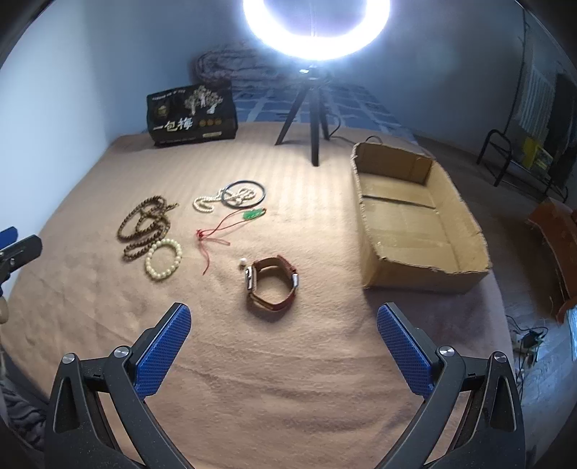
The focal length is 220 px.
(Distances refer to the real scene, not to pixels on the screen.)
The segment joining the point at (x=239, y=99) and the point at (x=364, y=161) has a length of 72.0 cm.
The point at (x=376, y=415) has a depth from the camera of 14.8 cm.
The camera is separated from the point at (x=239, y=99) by 80.8 cm.
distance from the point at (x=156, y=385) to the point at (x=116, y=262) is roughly 28.0 cm
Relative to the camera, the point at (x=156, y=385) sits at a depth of 6.3 cm.
